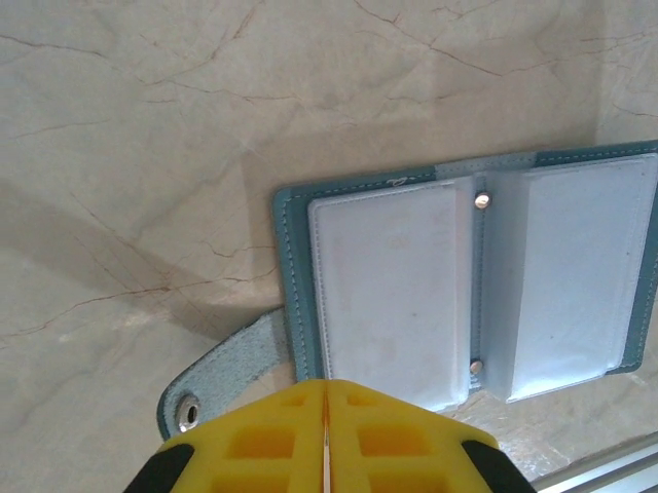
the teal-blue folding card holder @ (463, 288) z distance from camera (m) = 0.151
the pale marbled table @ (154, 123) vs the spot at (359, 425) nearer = spot at (359, 425)
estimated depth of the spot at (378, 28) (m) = 0.123
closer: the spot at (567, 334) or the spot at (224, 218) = spot at (224, 218)
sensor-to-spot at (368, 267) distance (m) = 0.134
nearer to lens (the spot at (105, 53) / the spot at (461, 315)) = spot at (105, 53)
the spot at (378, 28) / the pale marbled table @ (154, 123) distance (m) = 0.073
